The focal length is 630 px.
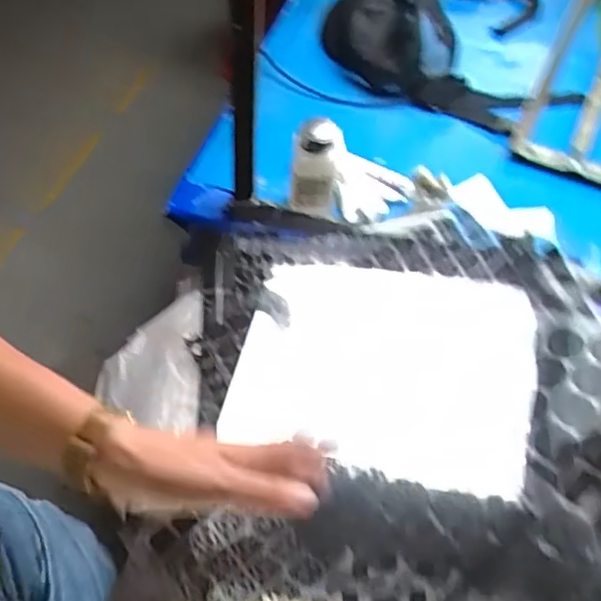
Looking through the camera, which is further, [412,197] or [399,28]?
[399,28]

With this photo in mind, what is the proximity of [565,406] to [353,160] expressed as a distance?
387 mm

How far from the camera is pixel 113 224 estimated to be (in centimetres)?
183.0

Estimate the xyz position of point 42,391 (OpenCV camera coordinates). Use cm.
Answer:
(-15.3, 5.4, 36.9)

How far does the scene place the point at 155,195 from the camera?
5.691 feet

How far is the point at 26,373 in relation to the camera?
370 millimetres

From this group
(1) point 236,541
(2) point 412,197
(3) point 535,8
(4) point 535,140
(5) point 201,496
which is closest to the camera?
(5) point 201,496

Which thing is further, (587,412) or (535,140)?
(535,140)

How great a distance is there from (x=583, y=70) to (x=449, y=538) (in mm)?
808

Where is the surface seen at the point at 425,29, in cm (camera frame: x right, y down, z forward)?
(18.3, -40.0, 92.5)

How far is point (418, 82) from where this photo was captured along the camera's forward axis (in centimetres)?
94.5

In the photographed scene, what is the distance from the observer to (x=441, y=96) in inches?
38.30

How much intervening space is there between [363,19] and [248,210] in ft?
1.510

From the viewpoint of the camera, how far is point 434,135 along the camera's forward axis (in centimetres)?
96.2

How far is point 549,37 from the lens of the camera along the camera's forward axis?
1197 mm

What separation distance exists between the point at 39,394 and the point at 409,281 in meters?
0.393

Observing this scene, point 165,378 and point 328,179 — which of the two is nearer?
point 165,378

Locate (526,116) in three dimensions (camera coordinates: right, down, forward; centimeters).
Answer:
(32.6, -26.7, 92.2)

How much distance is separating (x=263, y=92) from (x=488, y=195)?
42.4cm

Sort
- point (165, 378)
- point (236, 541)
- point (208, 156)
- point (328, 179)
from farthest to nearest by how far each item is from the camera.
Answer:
point (208, 156) → point (328, 179) → point (165, 378) → point (236, 541)

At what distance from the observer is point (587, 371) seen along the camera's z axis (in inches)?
26.63

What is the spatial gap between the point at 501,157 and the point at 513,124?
49mm

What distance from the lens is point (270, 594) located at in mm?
508
